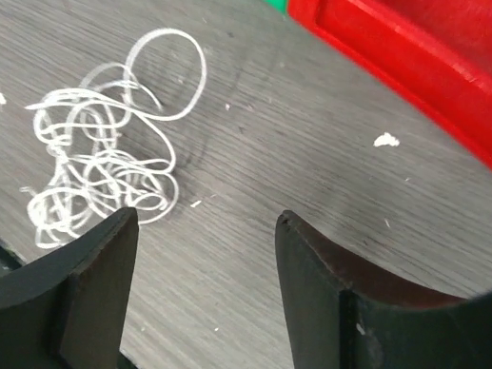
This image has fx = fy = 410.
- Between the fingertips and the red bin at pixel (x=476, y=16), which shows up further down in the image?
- the fingertips
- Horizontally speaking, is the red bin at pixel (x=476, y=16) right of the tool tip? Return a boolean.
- true
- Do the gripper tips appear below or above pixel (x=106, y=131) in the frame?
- below
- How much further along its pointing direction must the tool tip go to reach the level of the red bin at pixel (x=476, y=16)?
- 7.3cm
